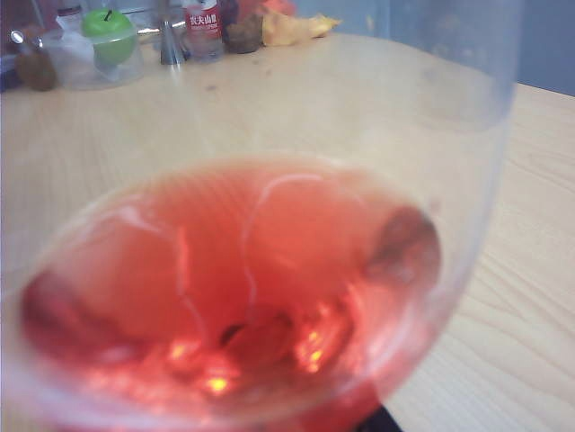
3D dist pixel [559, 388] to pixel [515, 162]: 24.0 centimeters.
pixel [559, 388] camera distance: 18.9 centimeters.
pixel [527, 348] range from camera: 20.8 centimeters.
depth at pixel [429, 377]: 19.9 centimeters.
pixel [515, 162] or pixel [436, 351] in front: Pixel [436, 351].
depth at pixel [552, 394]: 18.6 centimeters.
